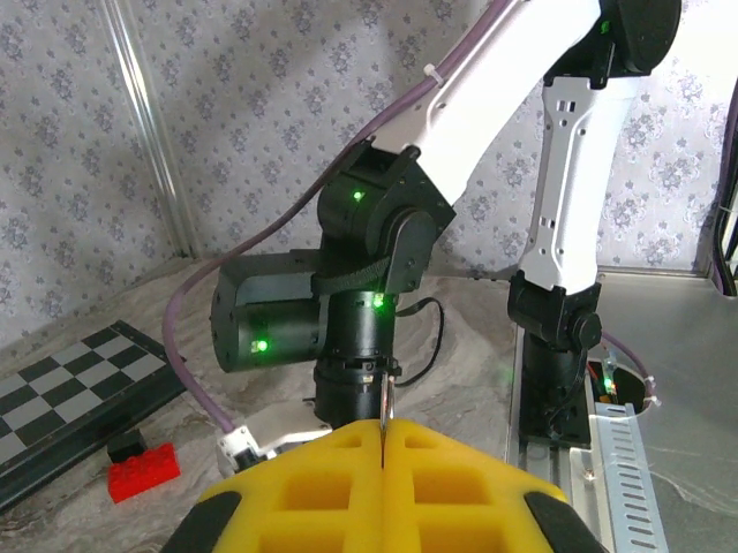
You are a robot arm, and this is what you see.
**Question:** To pick up the red block, how wide is it across, in m? A rough figure will do.
**Answer:** I'd put it at 0.04 m.

**Question:** What's the distance to the chessboard from the camera position, in m? A rough figure will do.
**Answer:** Its depth is about 0.52 m.

**Question:** How far is the red block from where the picture was taken, in m? A rough figure will do.
**Answer:** It's roughly 0.45 m from the lens.

**Question:** Checking: how far is the chessboard seen at (65,403) from the red block seen at (150,469), in m? A rough figure will do.
**Answer:** Just about 0.15 m.

